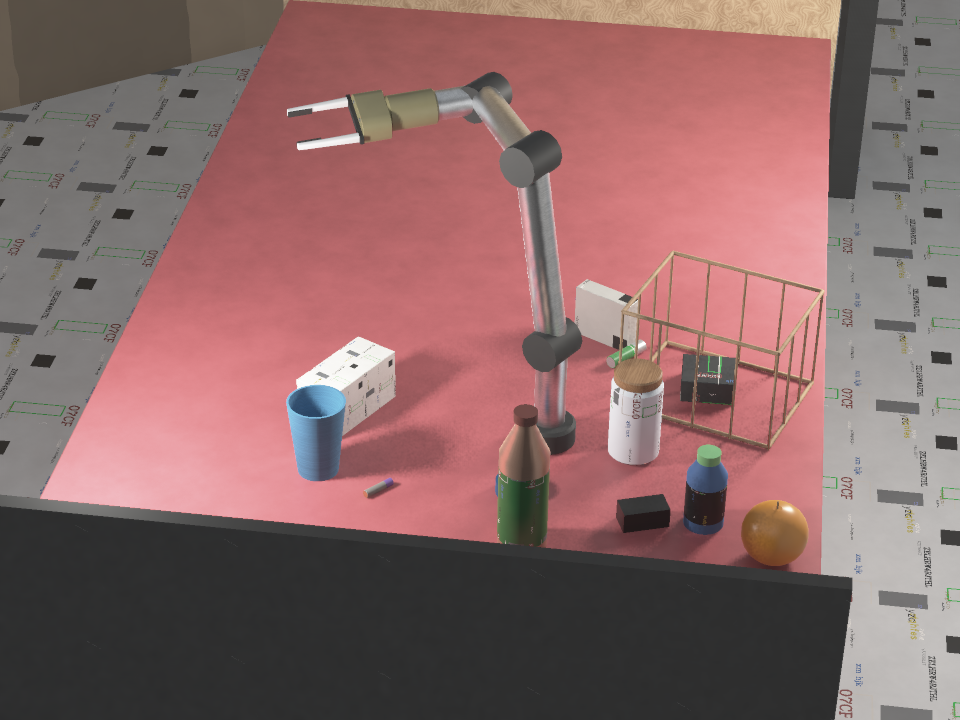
**If I'm looking through this camera, how far away is the battery @ x=626, y=353? A rough figure will do.**
3.2 meters.

**How far away from the viewer does the block @ x=643, y=513 sit? A rough figure will do.**
2.9 meters.

**Pixel x=342, y=402 and pixel x=867, y=486: distance? A rough figure will do.**
1.4 meters.

**which one is more distant pixel x=210, y=570 or the jar @ x=635, y=412**
The jar @ x=635, y=412.

**please estimate depth for pixel x=636, y=606
A rough figure will do.**
2.4 meters.

